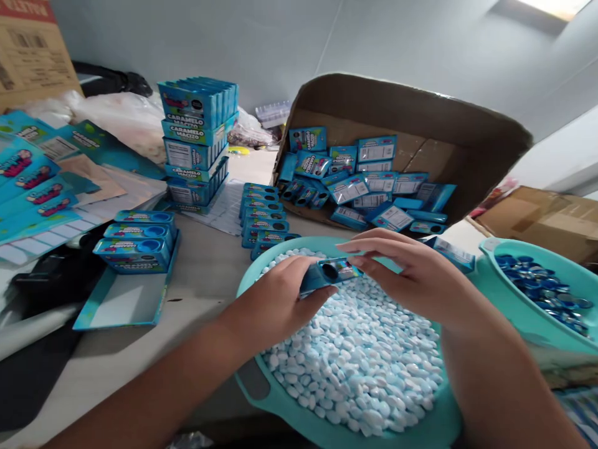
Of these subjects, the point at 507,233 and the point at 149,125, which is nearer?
the point at 149,125

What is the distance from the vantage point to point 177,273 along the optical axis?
344 mm

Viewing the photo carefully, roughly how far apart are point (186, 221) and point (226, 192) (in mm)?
197

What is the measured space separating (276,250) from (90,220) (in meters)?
0.303

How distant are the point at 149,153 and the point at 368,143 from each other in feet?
1.798

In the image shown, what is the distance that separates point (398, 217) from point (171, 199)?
552 millimetres

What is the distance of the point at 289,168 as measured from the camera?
1.559ft

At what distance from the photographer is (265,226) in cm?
36.6

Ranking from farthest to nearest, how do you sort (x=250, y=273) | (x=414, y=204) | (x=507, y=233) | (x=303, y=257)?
(x=507, y=233) > (x=414, y=204) > (x=250, y=273) > (x=303, y=257)

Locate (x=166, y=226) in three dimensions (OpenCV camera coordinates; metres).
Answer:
(-0.214, 0.005, 0.298)

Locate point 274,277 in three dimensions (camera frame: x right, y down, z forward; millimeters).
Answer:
(-26, 73, 201)

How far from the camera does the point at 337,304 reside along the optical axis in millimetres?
312

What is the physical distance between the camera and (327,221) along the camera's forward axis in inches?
21.52

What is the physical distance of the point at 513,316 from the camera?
0.436 metres

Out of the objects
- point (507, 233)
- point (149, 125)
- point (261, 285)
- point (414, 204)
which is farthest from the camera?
point (507, 233)

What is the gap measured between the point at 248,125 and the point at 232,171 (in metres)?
0.231

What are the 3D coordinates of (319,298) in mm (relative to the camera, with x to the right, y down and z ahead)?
(21, 107, 219)

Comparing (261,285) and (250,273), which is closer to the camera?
(261,285)

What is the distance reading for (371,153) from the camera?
0.570 m

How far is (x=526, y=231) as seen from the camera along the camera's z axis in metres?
1.197

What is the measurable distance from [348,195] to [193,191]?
0.387 metres

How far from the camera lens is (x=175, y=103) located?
0.282 metres
